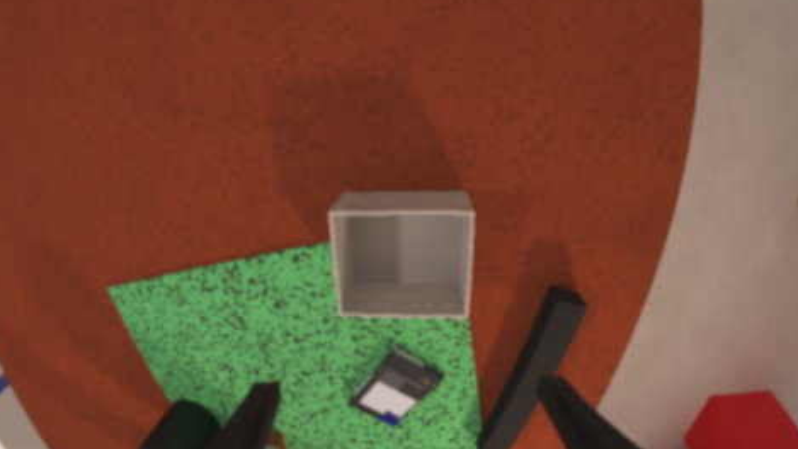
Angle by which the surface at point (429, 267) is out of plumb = 90 deg
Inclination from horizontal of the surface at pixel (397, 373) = 0 deg
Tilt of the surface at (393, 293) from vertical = 0 deg
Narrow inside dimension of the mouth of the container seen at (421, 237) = 6 cm
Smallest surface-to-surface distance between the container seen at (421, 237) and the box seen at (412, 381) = 5 cm
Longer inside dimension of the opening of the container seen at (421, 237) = 7 cm
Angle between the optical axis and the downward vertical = 19 deg
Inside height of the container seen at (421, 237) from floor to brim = 4 cm
